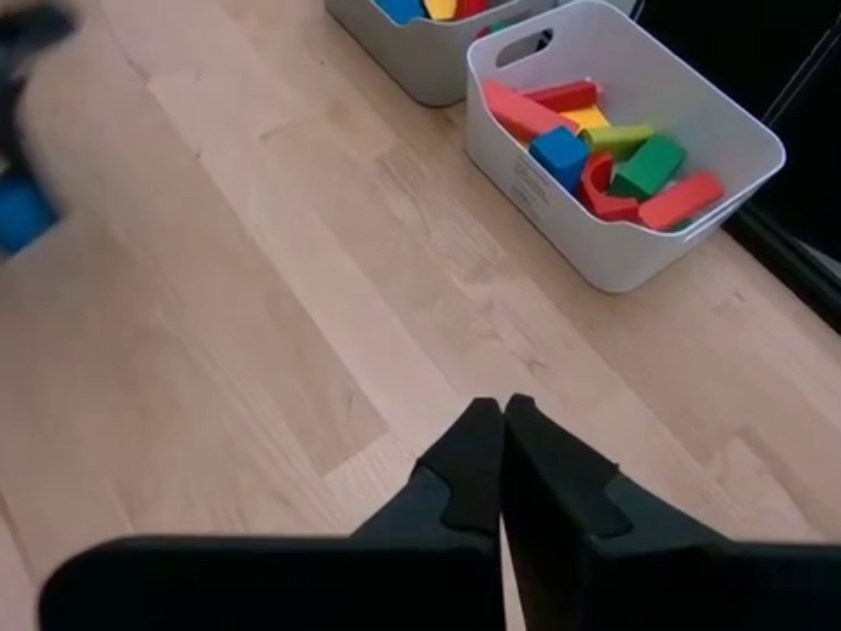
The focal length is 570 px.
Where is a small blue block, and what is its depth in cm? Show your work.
Location: (561, 151)
Endpoints: (544, 135), (581, 172)
Apparent span = √((581 − 544)² + (172 − 135)²) = 52 px
Actual span ≈ 3.5 cm
Depth = focal length × actual span ÷ apparent span = 570 × 3.5 ÷ 52 = 38.4 cm
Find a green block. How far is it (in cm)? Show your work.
Location: (643, 176)
Endpoints: (633, 157), (663, 187)
Apparent span = √((663 − 633)² + (187 − 157)²) = 42 px
Actual span ≈ 3.1 cm
Depth = focal length × actual span ÷ apparent span = 570 × 3.1 ÷ 42 = 42.1 cm
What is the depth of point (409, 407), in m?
0.346
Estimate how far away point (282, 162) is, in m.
0.429
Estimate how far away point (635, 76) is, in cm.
43.2
